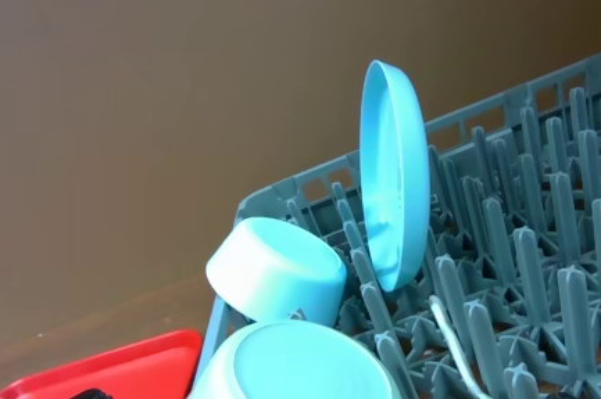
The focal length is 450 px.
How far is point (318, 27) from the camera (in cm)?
52.2
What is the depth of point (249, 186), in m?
0.603
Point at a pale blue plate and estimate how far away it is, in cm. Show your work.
Pixel: (396, 117)
Opposite edges: (387, 66), (403, 284)
Size in the image = √((403 - 387)² + (284 - 66)²) = 219 px
True size ≈ 15.5 cm
Depth = focal length × true size / size in the image = 450 × 15.5 / 219 = 31.8 cm
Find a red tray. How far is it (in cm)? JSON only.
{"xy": [143, 373], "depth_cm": 47.6}
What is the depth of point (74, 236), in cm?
61.6
